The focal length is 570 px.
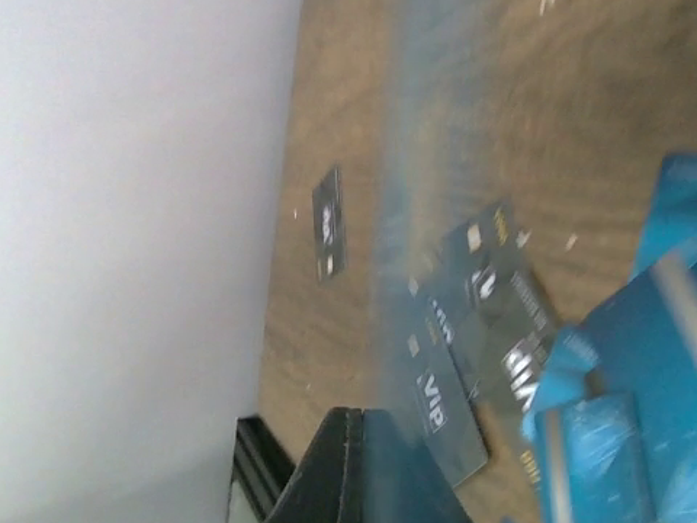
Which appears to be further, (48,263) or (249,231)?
(249,231)

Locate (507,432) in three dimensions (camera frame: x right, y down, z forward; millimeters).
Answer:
(69, 74, 249)

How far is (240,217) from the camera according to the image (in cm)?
61.5

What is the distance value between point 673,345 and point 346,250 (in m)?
0.261

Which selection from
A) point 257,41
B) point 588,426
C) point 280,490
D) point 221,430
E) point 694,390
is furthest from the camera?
point 221,430

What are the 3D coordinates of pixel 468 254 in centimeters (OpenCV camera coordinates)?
(6.0, -0.3, 28.3)

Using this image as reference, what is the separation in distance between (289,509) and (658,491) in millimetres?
155

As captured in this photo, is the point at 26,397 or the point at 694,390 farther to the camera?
the point at 26,397

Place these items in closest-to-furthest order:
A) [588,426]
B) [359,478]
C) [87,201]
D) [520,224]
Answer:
1. [359,478]
2. [588,426]
3. [520,224]
4. [87,201]

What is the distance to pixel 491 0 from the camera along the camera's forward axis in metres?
0.279

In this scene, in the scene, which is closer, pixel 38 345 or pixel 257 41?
pixel 38 345

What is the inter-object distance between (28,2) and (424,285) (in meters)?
0.457

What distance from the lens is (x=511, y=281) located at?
9.92 inches

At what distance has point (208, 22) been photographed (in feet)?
1.877

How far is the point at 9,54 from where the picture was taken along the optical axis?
50.6cm

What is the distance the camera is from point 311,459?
0.074m

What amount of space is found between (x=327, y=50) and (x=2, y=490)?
52.0cm

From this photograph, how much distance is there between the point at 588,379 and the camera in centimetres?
20.9

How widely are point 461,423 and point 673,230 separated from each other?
5.44 inches

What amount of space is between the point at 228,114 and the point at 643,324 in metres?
0.496

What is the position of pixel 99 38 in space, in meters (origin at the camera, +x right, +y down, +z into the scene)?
(-0.238, -0.214, 0.534)

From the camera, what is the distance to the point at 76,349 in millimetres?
568

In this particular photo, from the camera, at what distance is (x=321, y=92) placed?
486 millimetres
